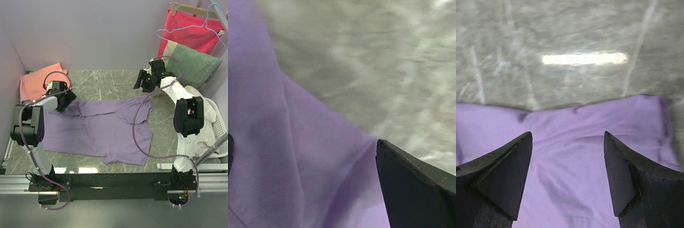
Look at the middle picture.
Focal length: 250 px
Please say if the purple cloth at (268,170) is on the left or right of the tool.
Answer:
left
